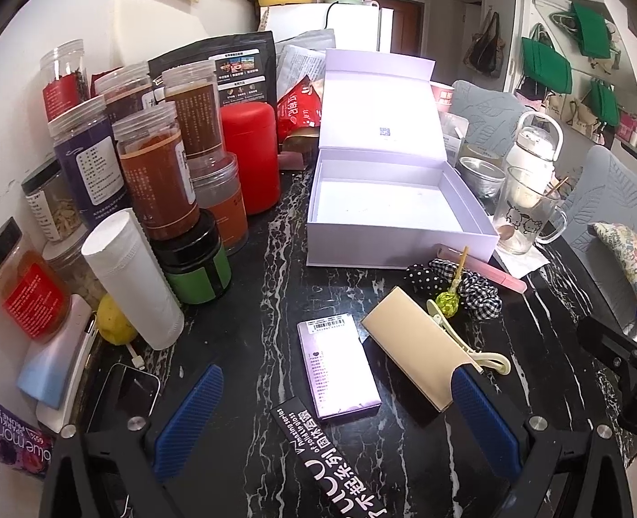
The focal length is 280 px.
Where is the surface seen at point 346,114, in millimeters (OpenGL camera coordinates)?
(46, 259, -446)

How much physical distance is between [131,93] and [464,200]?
0.427 metres

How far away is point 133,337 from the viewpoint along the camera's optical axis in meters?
0.226

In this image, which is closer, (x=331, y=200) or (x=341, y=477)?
(x=341, y=477)

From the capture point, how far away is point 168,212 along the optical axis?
21.4 centimetres

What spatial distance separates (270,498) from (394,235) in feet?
0.862

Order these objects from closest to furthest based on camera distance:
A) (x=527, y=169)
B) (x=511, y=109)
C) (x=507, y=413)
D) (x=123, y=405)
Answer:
(x=507, y=413), (x=123, y=405), (x=527, y=169), (x=511, y=109)

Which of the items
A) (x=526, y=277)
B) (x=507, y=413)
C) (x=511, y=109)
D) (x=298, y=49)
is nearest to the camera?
(x=507, y=413)

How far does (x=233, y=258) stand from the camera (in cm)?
32.5

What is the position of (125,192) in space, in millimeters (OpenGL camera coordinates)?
(-179, 65, -207)

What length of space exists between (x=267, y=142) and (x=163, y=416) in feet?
1.110

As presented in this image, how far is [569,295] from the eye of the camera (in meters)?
0.270

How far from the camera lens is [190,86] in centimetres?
21.1

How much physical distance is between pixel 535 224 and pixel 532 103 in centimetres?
182.4

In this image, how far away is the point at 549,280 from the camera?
0.954 ft

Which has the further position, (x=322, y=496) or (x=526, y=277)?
(x=526, y=277)

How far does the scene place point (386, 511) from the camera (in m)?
0.117

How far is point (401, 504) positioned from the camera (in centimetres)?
13.2

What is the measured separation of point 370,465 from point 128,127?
31.4cm

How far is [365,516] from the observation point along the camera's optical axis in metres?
0.116

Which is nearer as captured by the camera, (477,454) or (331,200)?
(477,454)

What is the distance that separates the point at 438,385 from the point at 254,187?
317mm

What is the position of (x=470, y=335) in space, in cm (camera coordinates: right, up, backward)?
(15.1, -7.3, -23.9)
